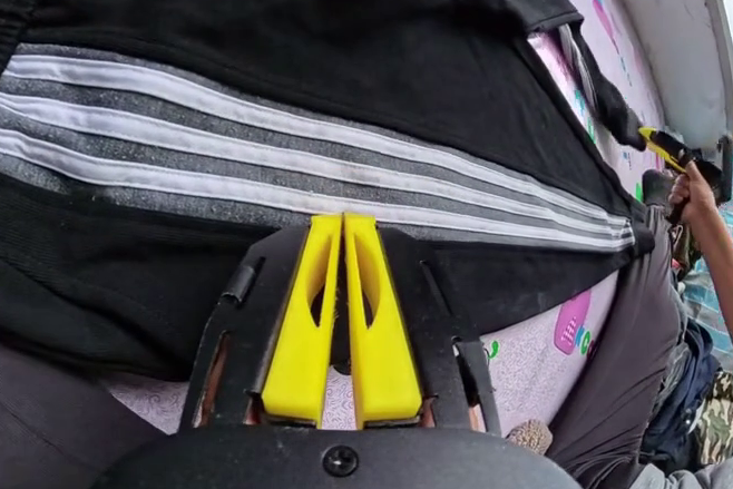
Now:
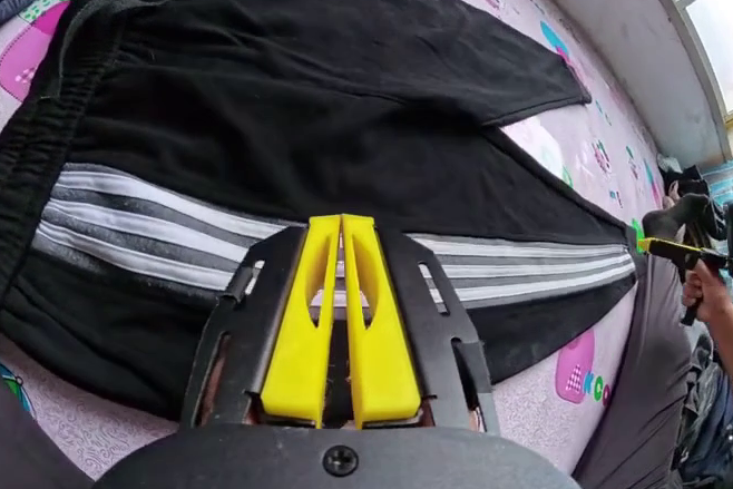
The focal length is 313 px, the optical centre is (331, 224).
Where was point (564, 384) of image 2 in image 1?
[560, 335]
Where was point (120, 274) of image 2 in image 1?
[89, 190]
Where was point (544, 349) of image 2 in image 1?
[549, 299]
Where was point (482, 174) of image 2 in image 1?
[519, 101]
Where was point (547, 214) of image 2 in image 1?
[571, 163]
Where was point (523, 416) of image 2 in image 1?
[524, 361]
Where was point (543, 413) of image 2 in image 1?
[540, 361]
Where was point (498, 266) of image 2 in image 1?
[523, 204]
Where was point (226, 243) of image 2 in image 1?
[231, 139]
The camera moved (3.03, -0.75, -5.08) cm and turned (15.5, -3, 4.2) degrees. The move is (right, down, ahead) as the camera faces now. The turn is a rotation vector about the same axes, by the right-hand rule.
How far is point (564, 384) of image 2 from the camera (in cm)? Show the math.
Same point in image 1: (560, 335)
Lens distortion: too large to triangulate
Depth by eye ≈ 37.4 cm
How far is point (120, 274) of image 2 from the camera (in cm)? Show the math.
Same point in image 1: (89, 190)
Lens distortion: too large to triangulate
Depth by eye ≈ 18.6 cm
